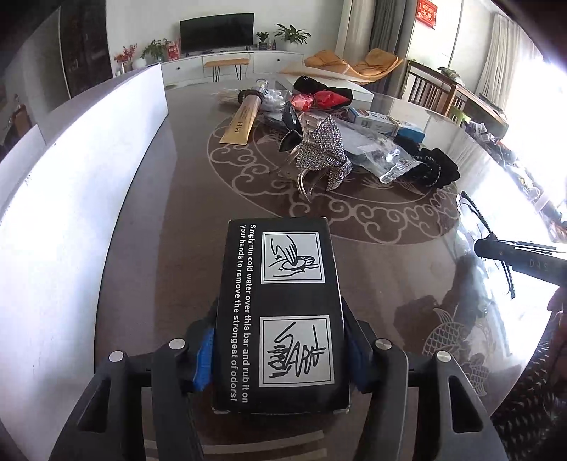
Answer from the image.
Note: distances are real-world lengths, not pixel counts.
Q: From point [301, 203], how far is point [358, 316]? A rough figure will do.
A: approximately 0.10 metres
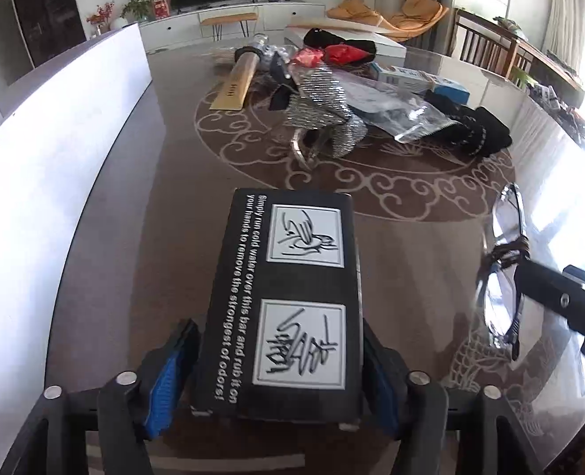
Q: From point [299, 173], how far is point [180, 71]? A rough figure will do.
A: approximately 0.31 metres
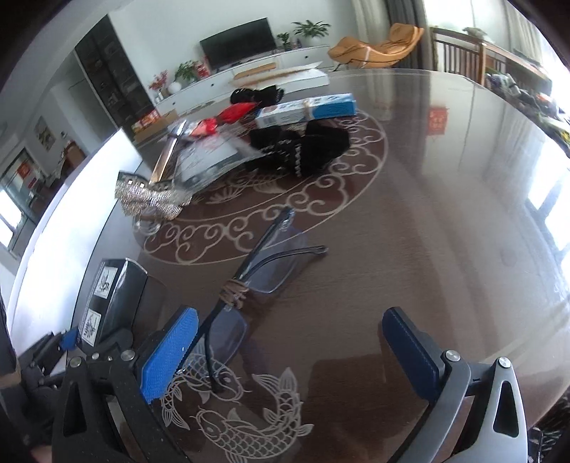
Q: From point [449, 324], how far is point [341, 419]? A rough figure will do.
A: approximately 0.09 metres
